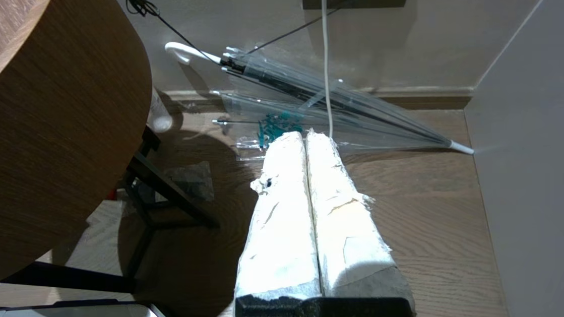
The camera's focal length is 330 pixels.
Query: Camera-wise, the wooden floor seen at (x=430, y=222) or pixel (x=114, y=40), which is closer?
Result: Pretty sure it's pixel (x=114, y=40).
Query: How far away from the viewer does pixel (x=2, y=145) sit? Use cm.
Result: 21.1cm from the camera.
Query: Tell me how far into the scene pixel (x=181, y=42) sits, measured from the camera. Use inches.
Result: The depth is 25.6in.
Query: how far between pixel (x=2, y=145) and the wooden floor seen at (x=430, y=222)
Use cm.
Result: I'd say 73.7cm.
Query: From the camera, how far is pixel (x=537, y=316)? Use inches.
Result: Around 22.0in.
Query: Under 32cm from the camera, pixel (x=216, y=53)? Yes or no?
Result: No.
